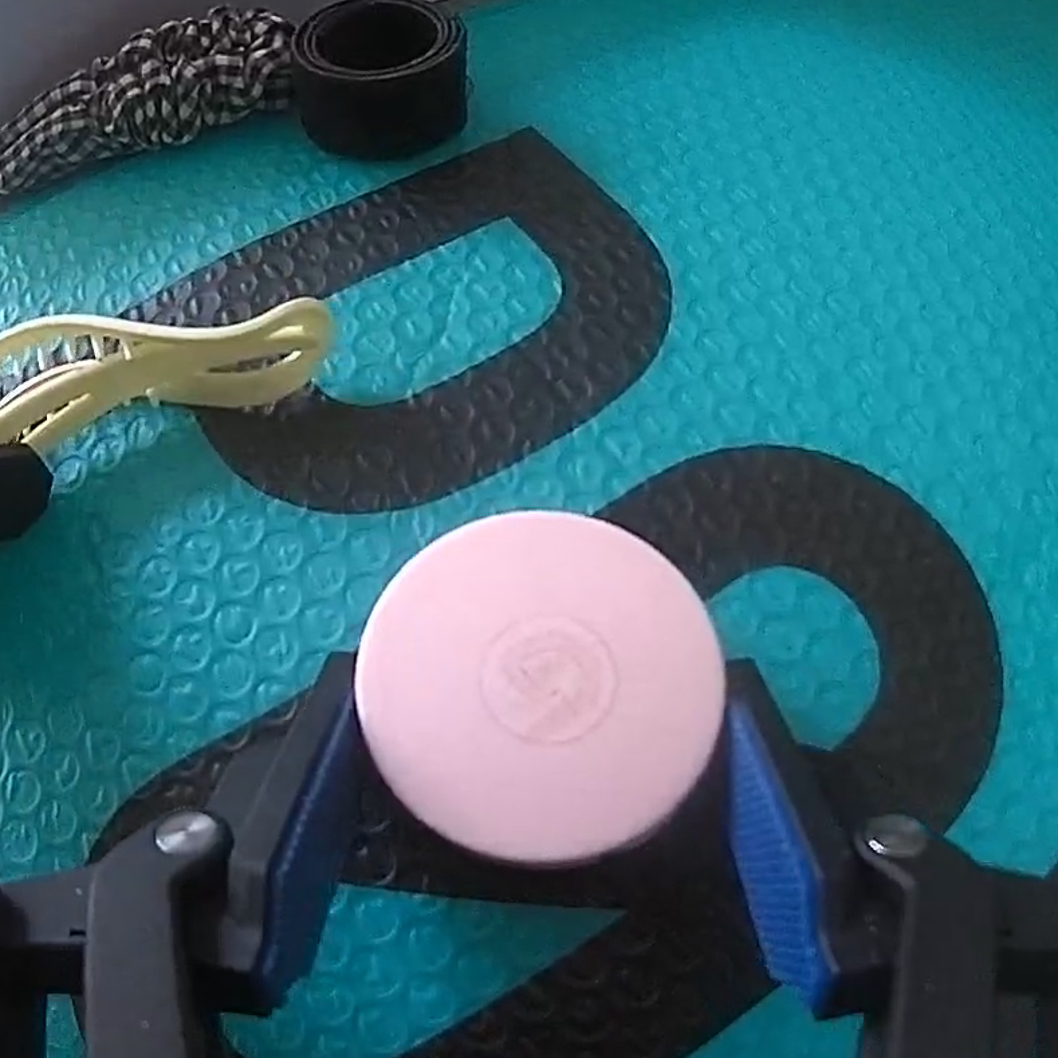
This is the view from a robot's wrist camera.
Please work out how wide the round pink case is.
roughly 5.1 centimeters
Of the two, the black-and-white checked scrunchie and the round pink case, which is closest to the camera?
the round pink case
